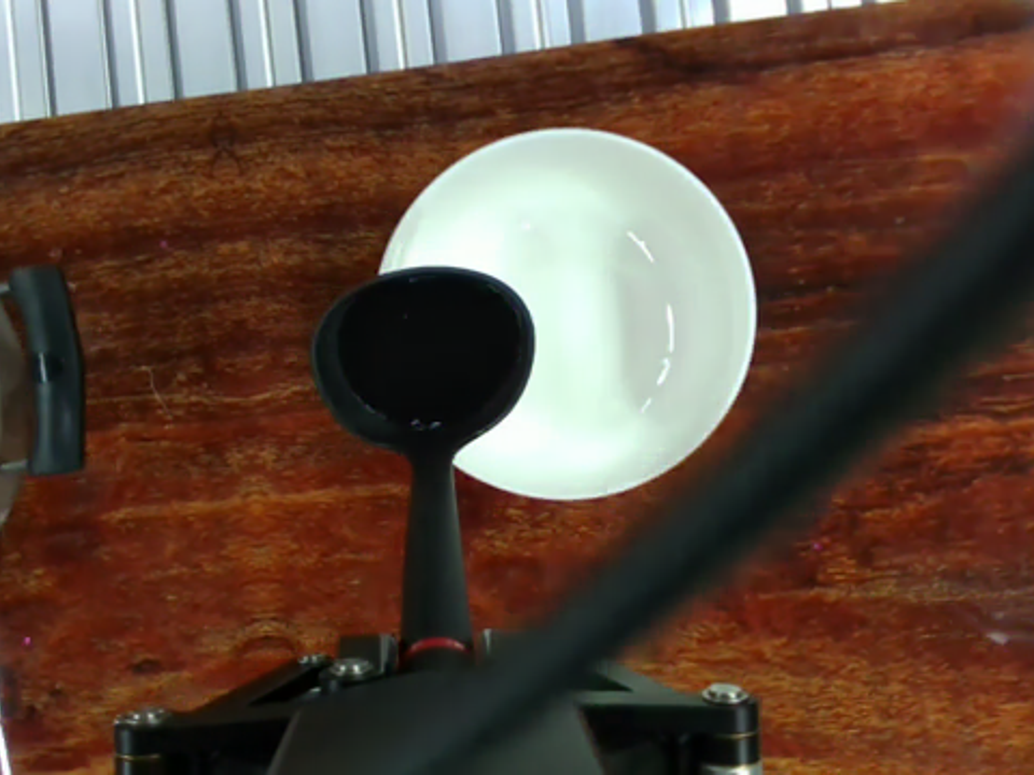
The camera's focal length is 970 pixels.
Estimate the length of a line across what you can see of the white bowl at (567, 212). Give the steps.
Physical span: about 18.0 cm
Edge pixels: (515, 137), (648, 478)
Span in pixels = sqrt((648 - 515)^2 + (478 - 137)^2) = 366 px
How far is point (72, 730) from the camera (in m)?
0.59
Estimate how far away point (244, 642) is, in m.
0.58
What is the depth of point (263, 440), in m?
0.58
